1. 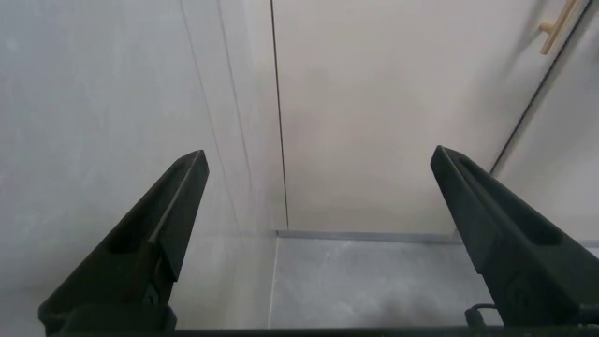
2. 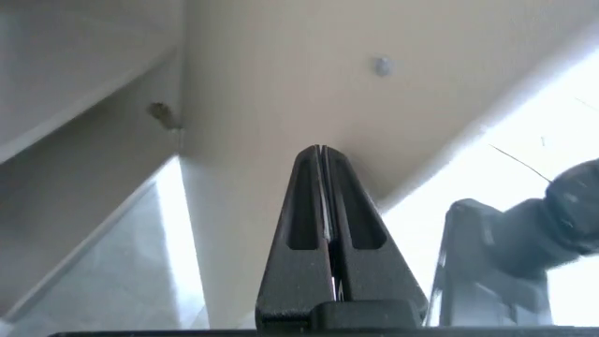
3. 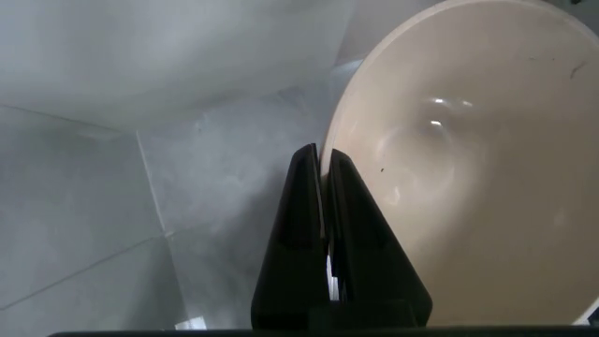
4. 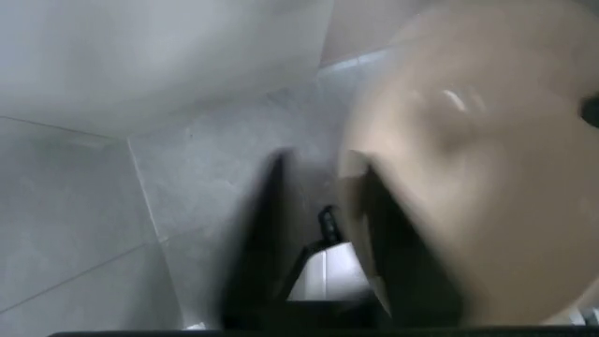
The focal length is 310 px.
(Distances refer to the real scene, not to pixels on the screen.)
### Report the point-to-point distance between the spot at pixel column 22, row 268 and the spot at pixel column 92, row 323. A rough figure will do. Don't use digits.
One hundred thirty-six millimetres.

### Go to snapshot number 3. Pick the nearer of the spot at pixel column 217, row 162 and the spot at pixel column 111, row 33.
The spot at pixel column 111, row 33.

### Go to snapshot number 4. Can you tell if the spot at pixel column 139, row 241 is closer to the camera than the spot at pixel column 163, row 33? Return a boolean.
False

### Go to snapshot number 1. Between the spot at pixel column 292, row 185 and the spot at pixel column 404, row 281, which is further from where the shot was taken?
The spot at pixel column 404, row 281.

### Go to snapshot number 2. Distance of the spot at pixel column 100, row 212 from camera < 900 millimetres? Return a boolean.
True

